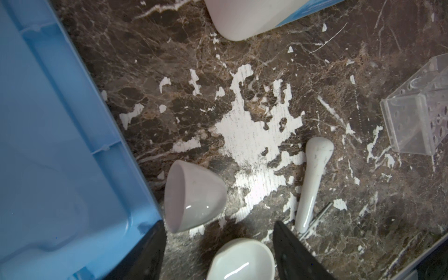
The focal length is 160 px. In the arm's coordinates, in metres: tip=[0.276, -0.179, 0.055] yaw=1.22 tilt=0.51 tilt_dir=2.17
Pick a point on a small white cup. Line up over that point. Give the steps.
Small white cup: at (193, 196)
Going straight down, the gripper lands at: (210, 217)
Error right in the picture ≈ -0.011 m
Error up in the picture ≈ 0.016 m
Picture right, in the arm's axes = (cos(yaw), sin(yaw)) = (cos(1.22), sin(1.22)) = (0.344, 0.939)
Picture up, in the arm's axes = (-sin(yaw), cos(yaw)) = (-0.939, 0.344)
Move = error right * picture right + error up * picture up = -0.011 * (0.344, 0.939) + 0.016 * (-0.939, 0.344) = (-0.019, -0.005) m
New position = tip + move = (0.276, -0.179) + (-0.019, -0.005) = (0.257, -0.184) m
Distance to move = sqrt((-0.019)^2 + (-0.005)^2) = 0.01965 m
Already lined up (within 0.02 m)? 0.01965 < 0.02, so yes
